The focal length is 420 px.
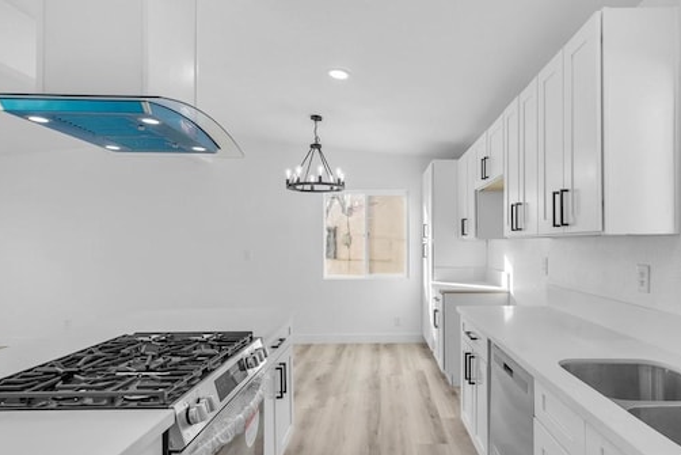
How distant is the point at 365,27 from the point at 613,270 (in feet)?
6.34

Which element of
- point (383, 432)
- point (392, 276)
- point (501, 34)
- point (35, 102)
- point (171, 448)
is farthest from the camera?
point (392, 276)

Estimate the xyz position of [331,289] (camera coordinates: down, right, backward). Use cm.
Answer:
(85, -10, -568)

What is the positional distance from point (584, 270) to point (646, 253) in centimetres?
56

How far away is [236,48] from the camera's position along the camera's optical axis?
3084mm

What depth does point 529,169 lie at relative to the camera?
2.33m

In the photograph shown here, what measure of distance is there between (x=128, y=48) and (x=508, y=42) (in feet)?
6.58

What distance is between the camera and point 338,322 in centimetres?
565

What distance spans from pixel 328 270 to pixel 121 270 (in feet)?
9.28

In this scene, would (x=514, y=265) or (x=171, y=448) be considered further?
(x=514, y=265)

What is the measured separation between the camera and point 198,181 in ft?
19.2

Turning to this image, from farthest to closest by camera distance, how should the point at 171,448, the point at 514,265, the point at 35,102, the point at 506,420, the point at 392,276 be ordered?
the point at 392,276
the point at 514,265
the point at 506,420
the point at 35,102
the point at 171,448

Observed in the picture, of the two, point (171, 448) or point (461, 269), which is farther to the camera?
point (461, 269)

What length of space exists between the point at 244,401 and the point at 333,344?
4.08 meters

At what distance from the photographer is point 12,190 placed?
6.18 metres

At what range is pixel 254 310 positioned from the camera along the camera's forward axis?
9.40ft

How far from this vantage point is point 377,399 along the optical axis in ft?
11.5

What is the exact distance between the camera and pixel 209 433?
4.11ft

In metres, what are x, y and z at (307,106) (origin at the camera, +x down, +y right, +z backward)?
(-1.16, -0.31, -4.16)

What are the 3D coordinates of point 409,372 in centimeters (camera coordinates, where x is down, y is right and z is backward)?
(151, 72, -424)

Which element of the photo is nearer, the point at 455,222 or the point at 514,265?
the point at 514,265

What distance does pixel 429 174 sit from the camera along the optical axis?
4786 millimetres

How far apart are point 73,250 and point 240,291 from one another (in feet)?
7.77
